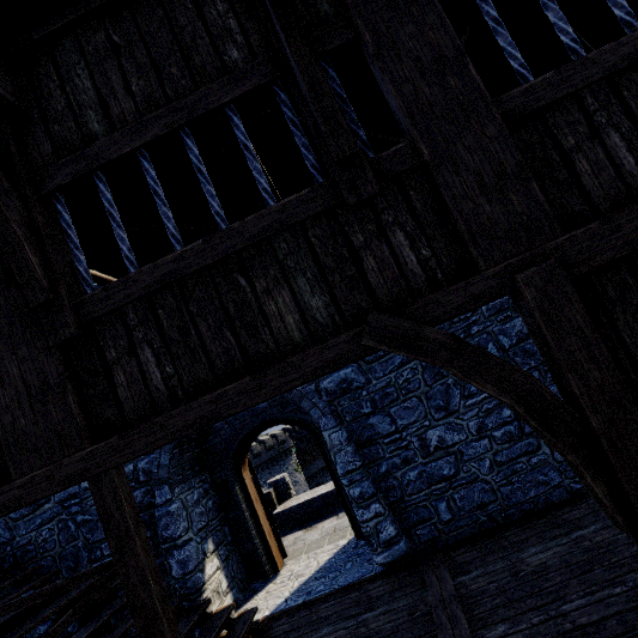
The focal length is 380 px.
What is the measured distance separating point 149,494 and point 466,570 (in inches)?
207

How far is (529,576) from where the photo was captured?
4.28 meters

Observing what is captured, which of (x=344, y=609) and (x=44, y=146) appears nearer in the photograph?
(x=44, y=146)

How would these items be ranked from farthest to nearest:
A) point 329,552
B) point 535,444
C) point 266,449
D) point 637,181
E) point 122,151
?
point 266,449 > point 329,552 > point 535,444 > point 122,151 > point 637,181

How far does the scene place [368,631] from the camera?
15.0ft

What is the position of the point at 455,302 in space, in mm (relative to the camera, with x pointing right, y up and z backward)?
(753, 87, -2079)

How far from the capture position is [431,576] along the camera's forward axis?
5097mm

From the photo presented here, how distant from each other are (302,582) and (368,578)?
4.98 feet

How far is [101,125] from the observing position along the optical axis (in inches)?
105

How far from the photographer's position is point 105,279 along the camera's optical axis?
609 centimetres

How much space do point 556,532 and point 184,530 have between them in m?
5.70

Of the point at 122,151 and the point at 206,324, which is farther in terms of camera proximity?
the point at 122,151

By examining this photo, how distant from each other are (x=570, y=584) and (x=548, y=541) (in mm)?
951

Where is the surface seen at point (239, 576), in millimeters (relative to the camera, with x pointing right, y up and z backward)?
(-1519, -5005, -7210)

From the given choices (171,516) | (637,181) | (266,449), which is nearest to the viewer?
(637,181)

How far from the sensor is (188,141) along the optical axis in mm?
2540

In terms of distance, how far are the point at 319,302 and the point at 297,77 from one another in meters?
1.31

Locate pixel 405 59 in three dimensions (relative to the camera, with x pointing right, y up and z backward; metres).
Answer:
(0.52, 1.52, -2.34)

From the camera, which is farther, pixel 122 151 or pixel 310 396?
pixel 310 396

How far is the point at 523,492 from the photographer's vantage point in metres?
5.67

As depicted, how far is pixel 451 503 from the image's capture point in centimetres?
582

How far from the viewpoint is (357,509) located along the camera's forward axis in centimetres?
581

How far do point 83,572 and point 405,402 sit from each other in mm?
4751
